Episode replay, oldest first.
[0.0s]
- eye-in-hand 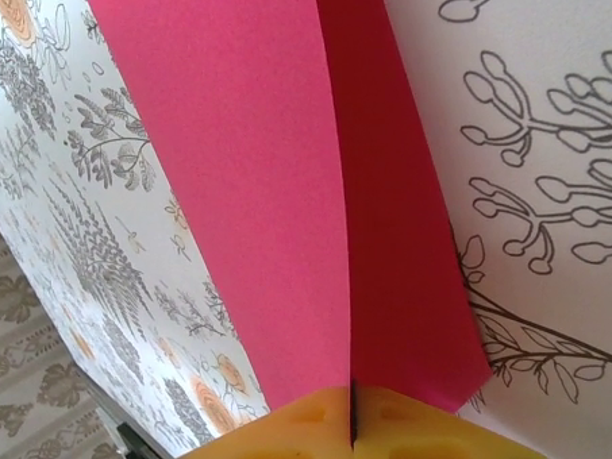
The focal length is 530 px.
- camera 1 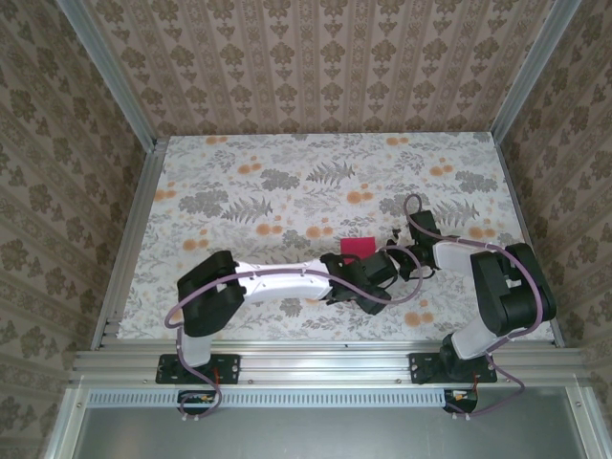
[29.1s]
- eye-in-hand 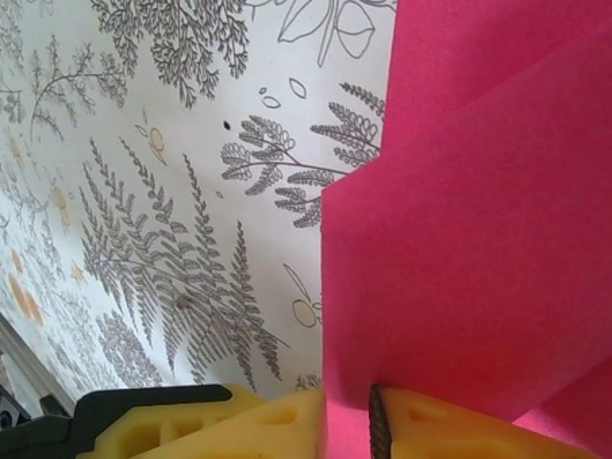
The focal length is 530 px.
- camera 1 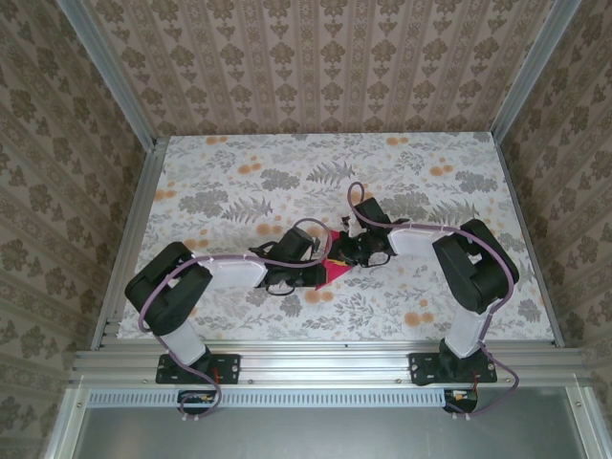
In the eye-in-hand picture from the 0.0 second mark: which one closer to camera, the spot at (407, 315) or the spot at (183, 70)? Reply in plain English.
Between the spot at (407, 315) and the spot at (183, 70), the one closer to the camera is the spot at (407, 315).

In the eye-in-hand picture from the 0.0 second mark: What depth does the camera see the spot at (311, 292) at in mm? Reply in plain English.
The picture puts the spot at (311, 292) at a depth of 113 millimetres.

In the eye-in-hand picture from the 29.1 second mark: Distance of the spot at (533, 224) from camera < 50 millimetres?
no

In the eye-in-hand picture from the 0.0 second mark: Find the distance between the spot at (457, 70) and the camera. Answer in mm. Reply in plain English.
The distance from the camera to the spot at (457, 70) is 65 millimetres.

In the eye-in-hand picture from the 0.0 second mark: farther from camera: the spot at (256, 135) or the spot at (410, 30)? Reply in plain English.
Given the spot at (256, 135) and the spot at (410, 30), the farther one from the lens is the spot at (256, 135).

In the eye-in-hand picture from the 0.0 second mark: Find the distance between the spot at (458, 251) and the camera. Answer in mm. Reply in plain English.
Seen from the camera, the spot at (458, 251) lies at a depth of 80 millimetres.

